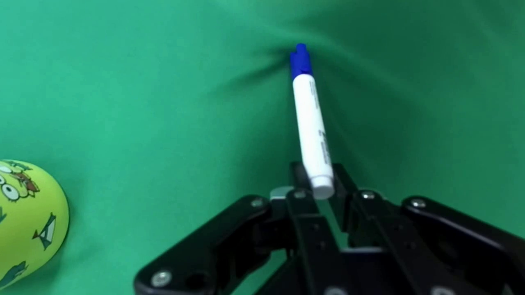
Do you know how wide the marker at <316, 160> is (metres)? ~0.015m
